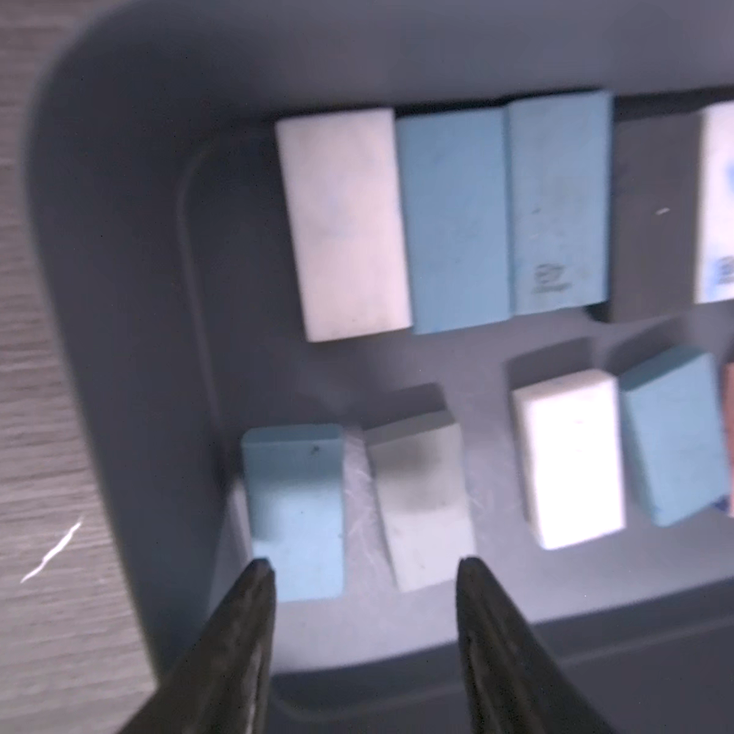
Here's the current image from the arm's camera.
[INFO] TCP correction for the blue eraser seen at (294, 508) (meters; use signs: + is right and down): -0.017, -0.007
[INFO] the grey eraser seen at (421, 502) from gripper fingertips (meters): 0.028
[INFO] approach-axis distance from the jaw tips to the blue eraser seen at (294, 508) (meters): 0.015
